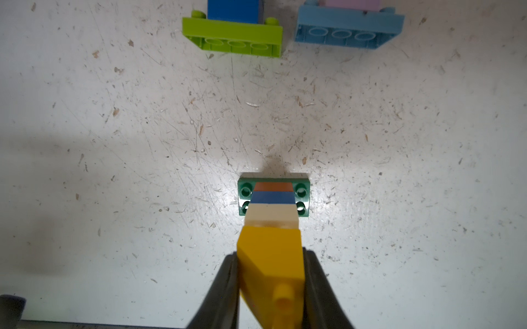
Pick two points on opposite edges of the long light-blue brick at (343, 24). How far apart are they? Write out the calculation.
Actual size ~ 6.6 cm
Edge pixels: (297, 20), (401, 30)
Apparent size = sqrt((401 - 297)**2 + (30 - 20)**2) = 104 px
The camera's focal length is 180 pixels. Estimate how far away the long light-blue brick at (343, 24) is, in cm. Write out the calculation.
Distance from the camera = focal length * actual size / apparent size = 180 * 6.6 / 104 = 11.4 cm
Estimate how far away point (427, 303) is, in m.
0.197
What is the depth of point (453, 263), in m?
0.186
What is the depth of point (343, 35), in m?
0.133
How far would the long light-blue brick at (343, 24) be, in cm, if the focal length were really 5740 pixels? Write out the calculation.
Distance from the camera = focal length * actual size / apparent size = 5740 * 6.6 / 104 = 364.3 cm
